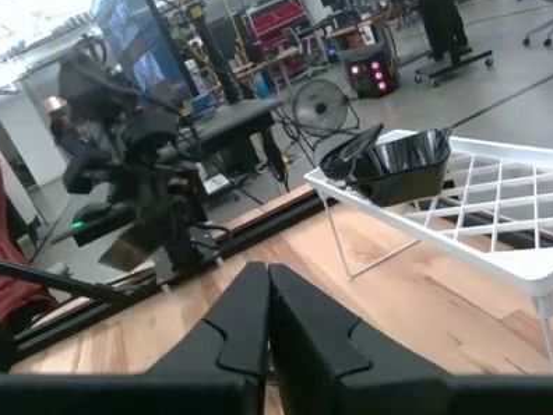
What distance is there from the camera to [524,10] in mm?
5283

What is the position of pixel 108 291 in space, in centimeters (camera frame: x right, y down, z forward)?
(-29.7, 14.8, 77.0)

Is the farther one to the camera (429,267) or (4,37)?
(4,37)

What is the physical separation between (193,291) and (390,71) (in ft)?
14.345

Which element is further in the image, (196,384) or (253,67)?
(253,67)

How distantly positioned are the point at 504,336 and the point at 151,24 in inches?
43.16

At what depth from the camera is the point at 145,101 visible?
1.841 feet

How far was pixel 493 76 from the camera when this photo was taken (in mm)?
4105

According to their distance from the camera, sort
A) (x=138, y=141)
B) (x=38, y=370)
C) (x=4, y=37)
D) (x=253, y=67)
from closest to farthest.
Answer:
(x=138, y=141)
(x=38, y=370)
(x=4, y=37)
(x=253, y=67)

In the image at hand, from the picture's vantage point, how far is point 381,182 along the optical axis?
1.359ft

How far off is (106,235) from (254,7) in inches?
159.66

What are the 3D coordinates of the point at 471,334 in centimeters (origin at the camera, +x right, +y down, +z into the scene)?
(18.0, 11.8, 44.5)

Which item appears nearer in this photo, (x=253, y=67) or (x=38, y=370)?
(x=38, y=370)

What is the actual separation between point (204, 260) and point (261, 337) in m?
0.734

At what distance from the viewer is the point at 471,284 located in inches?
20.11

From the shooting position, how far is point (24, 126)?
4197 millimetres

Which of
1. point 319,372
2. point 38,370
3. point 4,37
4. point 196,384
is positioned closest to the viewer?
point 196,384

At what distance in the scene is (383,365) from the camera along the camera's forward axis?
0.063m

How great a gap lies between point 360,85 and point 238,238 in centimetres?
429.0

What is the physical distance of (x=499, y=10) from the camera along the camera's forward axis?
533.2 cm

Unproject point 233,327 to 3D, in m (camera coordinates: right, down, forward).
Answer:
(-0.007, 0.019, 0.072)

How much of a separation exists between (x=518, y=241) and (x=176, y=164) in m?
0.433

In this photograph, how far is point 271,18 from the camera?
4.710 metres
